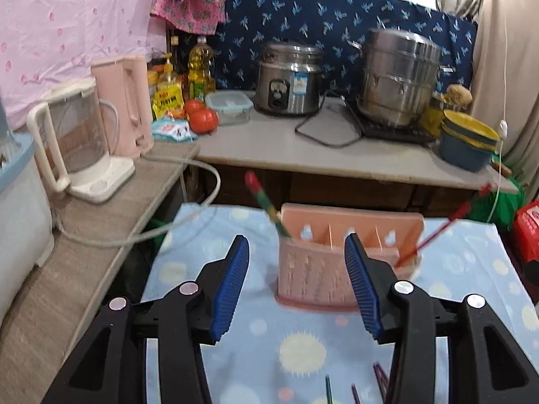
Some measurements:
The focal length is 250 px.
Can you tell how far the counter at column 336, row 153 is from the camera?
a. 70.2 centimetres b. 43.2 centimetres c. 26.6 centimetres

a

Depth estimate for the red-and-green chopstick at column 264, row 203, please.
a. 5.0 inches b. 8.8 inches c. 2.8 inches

b

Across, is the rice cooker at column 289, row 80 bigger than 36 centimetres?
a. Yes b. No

b

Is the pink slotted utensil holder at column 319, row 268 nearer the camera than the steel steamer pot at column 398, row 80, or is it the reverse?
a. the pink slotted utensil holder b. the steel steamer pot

a

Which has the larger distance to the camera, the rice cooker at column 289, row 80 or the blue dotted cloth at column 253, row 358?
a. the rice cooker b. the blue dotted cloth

a

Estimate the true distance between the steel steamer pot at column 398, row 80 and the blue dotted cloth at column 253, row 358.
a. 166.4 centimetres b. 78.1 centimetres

b

